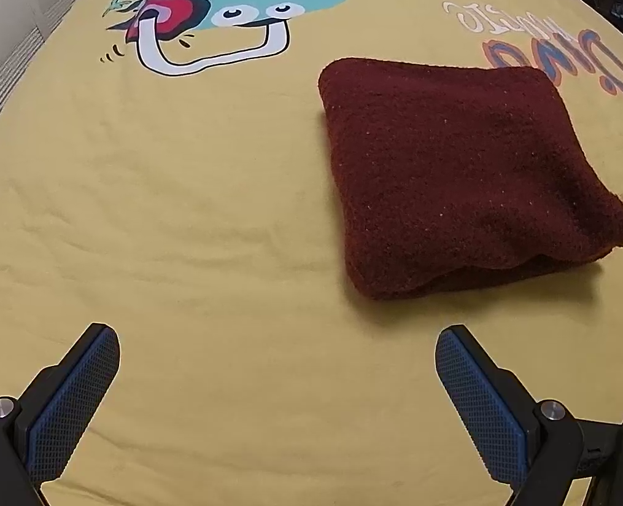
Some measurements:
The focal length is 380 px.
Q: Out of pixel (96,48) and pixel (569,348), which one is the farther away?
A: Pixel (96,48)
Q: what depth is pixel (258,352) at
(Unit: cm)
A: Around 28 cm
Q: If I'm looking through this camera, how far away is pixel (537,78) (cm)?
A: Around 31 cm
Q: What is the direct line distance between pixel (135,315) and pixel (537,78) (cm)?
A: Around 44 cm
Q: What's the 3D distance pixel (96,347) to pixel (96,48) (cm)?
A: Around 69 cm
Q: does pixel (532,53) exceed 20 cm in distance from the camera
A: Yes
